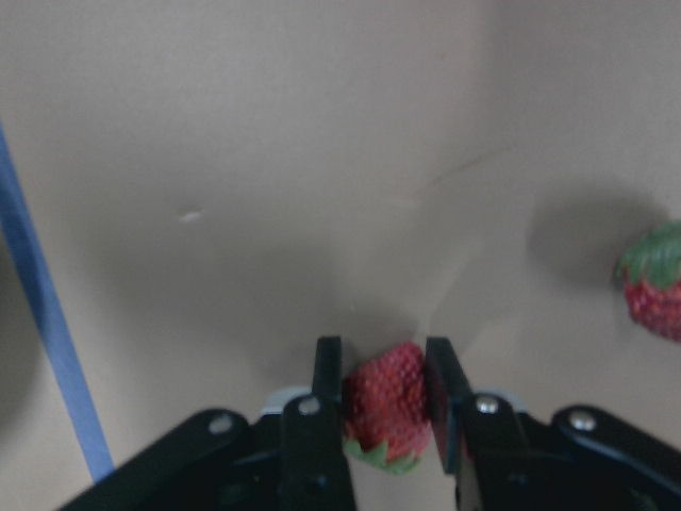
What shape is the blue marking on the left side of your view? A long, thin strip
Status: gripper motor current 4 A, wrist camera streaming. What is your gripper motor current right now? My gripper motor current is 4 A.
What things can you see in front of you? Two strawberries, blue tape, gripper fingers
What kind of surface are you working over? A plain, pale grayish-beige surface
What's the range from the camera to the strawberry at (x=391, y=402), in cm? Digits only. 12.2
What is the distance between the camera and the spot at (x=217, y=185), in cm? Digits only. 16.6
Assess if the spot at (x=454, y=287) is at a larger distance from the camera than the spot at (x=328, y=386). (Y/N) Y
